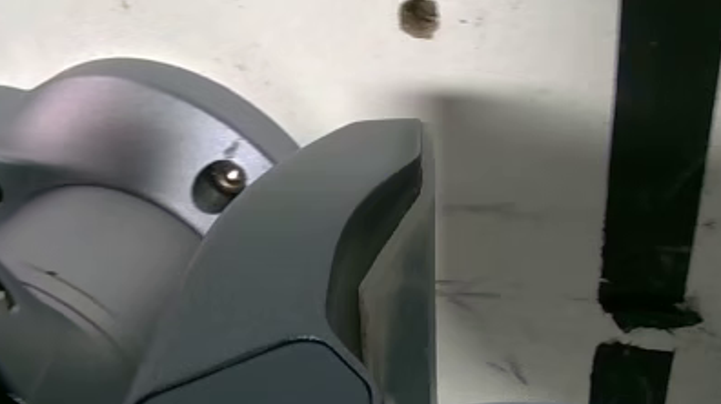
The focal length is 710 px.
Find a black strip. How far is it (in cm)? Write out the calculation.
Position in the image: (660, 146)
Edges: (610, 143), (708, 151)
Size in pixels = √((708 − 610)² + (151 − 143)²) = 98 px
True size ≈ 1.9 cm
Distance from the camera = focal length × true size / size in pixels = 710 × 1.9 / 98 = 13.8 cm
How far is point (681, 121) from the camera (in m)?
0.139
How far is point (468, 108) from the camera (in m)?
0.151
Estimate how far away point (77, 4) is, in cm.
16.5
